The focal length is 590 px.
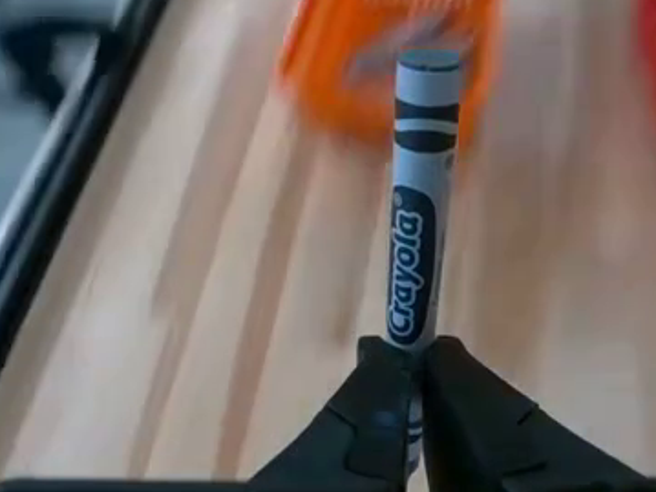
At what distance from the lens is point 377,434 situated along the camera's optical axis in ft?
0.218

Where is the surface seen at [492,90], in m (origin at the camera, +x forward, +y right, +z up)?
(0.358, 0.101, 0.095)

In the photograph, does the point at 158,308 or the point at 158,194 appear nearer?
the point at 158,308

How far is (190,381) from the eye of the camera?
296 mm

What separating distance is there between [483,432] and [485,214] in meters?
0.261

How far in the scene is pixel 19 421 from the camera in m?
0.299

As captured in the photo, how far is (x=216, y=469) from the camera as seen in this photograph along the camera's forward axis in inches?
10.73

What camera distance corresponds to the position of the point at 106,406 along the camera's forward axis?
0.970ft

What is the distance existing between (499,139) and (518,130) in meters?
0.013

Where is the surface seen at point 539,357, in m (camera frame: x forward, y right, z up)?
(0.274, 0.101, -0.053)

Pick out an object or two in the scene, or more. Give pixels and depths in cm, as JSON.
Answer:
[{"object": "grey crayon", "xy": [423, 203], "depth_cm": 8.7}]

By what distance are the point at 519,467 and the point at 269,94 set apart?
1.149 ft

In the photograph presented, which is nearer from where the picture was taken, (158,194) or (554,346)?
(554,346)

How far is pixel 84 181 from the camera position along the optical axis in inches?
14.52

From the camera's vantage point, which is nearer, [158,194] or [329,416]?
[329,416]

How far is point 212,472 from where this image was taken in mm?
272

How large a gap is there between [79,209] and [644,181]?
1.057ft

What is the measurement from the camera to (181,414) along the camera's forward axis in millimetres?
288
